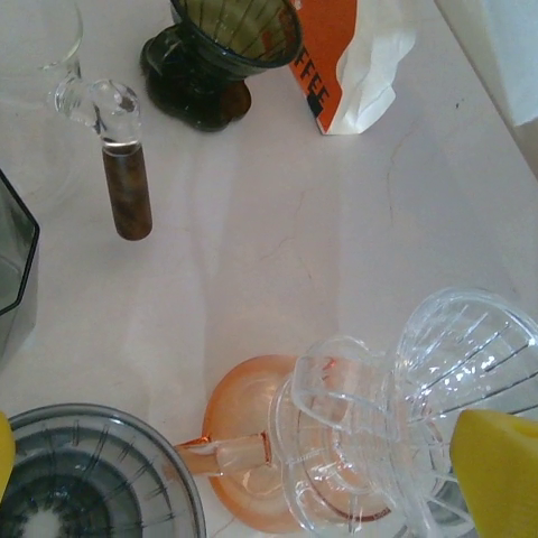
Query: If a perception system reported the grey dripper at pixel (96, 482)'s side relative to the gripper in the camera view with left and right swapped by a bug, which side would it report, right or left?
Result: right
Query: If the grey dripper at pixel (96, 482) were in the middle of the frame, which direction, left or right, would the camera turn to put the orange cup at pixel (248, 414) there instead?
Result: right
